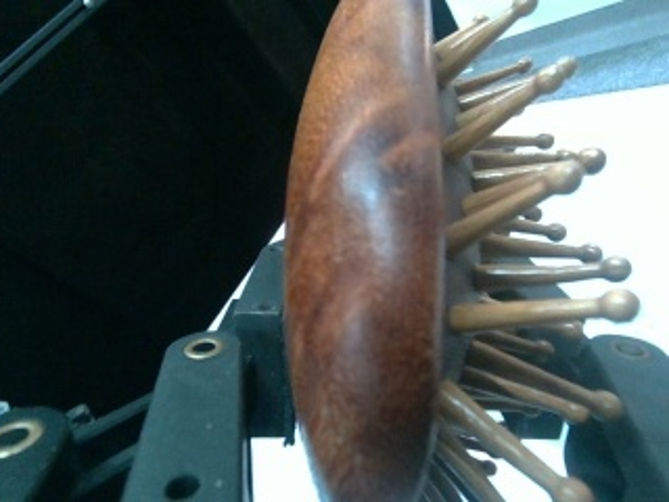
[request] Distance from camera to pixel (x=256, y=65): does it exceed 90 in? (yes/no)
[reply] No.
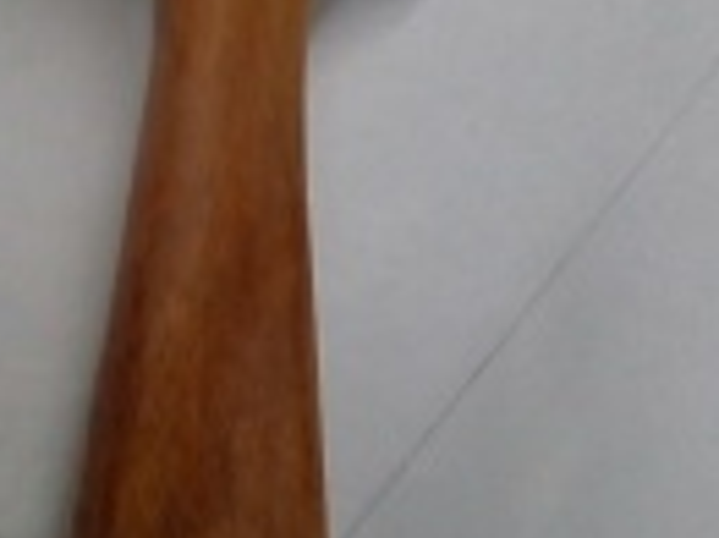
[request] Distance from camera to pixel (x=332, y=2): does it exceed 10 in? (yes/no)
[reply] No.
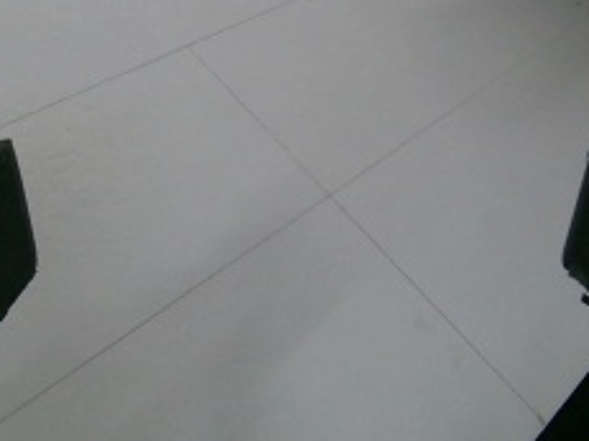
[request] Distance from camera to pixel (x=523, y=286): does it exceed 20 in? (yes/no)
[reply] No.
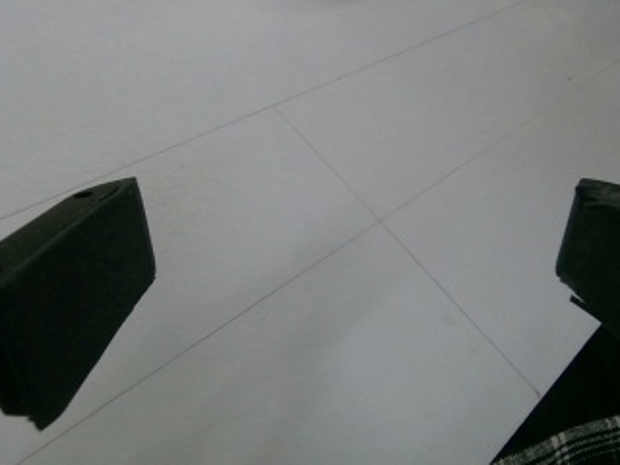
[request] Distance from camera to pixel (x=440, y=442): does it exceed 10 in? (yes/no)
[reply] No.
